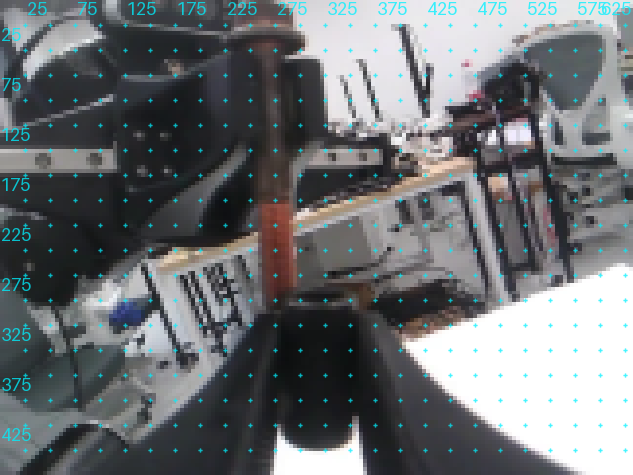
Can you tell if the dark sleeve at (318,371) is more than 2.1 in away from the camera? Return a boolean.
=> true
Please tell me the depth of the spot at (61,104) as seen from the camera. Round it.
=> 10 in
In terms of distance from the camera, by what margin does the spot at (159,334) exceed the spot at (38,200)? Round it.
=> 106 in
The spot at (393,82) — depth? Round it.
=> 171 in
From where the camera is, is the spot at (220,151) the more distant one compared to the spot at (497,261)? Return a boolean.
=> false
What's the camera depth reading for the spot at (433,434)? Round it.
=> 3 in
